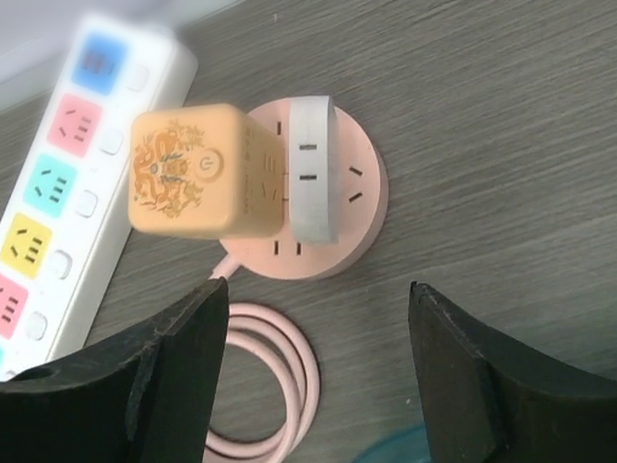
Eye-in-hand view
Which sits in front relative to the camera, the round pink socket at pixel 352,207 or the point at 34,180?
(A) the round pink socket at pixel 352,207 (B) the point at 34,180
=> A
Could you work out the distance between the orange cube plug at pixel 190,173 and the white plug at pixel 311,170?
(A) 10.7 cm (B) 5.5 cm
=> B
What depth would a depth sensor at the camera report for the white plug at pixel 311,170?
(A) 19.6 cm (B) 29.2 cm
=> A
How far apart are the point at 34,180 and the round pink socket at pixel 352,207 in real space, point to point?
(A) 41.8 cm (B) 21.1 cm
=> B
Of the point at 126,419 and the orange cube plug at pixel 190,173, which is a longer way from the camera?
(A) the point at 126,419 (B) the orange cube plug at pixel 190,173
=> B
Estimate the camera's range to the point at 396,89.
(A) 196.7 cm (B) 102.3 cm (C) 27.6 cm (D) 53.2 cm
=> C
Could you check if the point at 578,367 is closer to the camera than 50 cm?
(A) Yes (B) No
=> A
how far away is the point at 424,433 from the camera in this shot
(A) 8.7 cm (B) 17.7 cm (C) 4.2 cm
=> B
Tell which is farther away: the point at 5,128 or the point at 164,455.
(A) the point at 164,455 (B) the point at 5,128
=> B
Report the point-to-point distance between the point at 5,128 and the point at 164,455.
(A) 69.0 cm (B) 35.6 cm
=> B
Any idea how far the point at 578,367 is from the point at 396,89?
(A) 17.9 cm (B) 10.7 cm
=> A
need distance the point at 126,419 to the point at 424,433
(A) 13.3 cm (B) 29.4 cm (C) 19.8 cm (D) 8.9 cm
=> A
